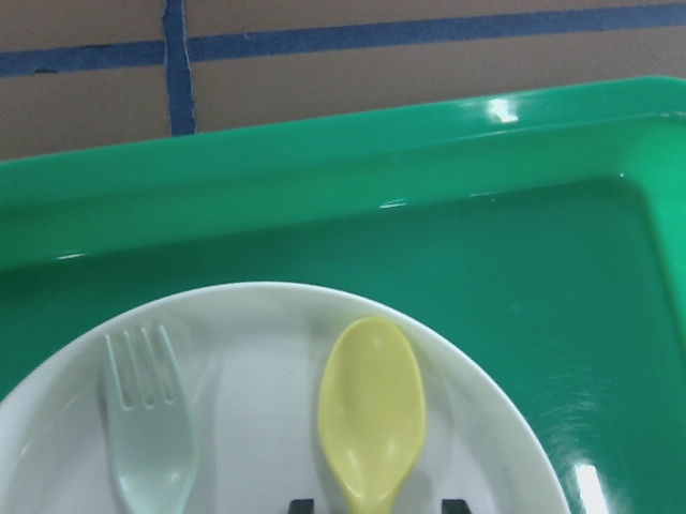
Question: Tell me the distance from the camera to the spot at pixel column 483, row 59. A rough figure will do.
Answer: About 0.20 m.

Question: Tell me the distance from the camera to the spot at pixel column 312, row 208. A rough figure will do.
Answer: About 0.17 m.

Question: Tell me the distance from the camera to the spot at pixel column 650, row 464. A rough figure will do.
Answer: About 0.17 m.

